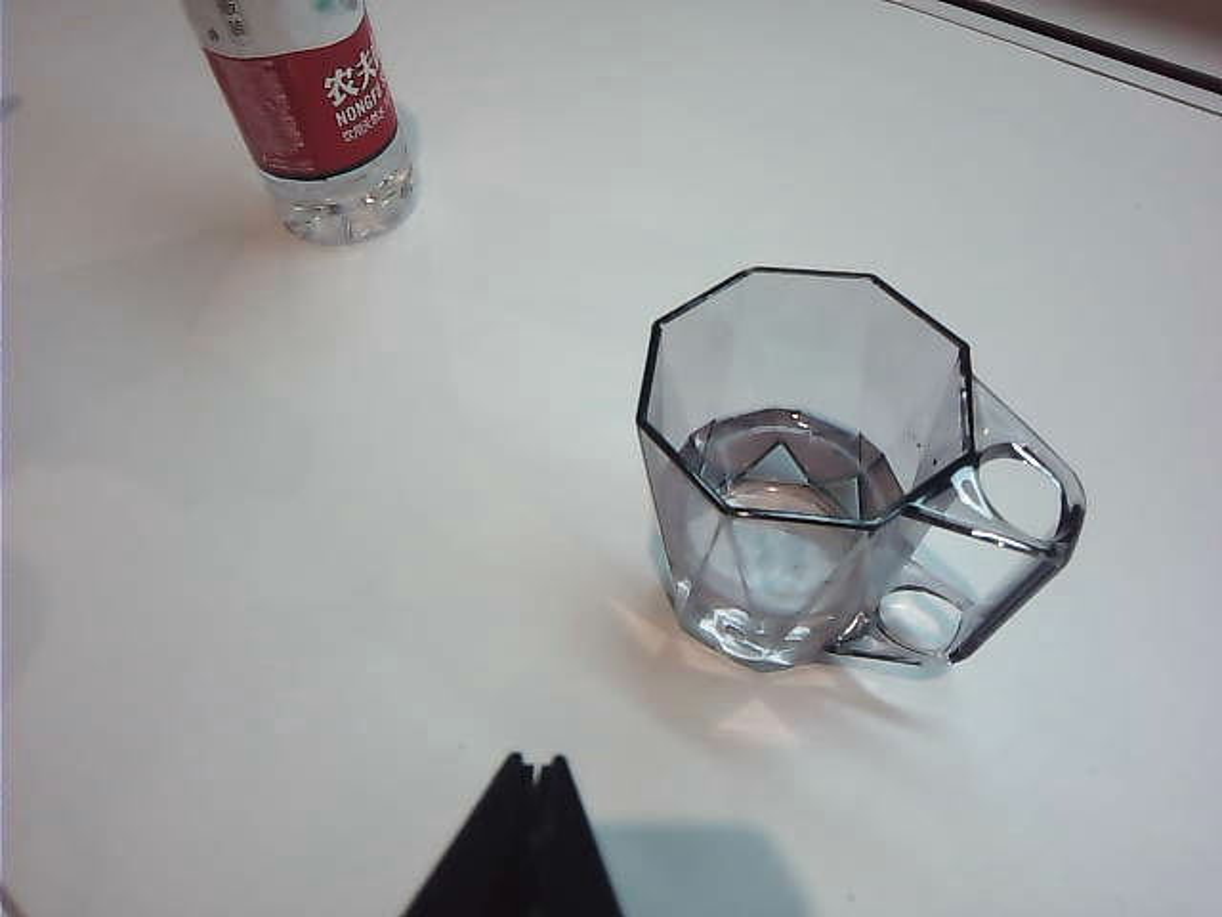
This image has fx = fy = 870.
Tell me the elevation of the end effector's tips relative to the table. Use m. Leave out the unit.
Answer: 0.163
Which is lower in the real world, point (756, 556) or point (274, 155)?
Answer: point (274, 155)
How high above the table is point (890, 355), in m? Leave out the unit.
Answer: 0.089
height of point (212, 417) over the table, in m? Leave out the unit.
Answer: 0.000
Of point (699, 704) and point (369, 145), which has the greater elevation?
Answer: point (369, 145)
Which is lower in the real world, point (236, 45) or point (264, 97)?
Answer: point (264, 97)
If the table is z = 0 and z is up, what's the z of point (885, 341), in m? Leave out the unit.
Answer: 0.092
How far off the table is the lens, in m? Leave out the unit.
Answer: 0.263
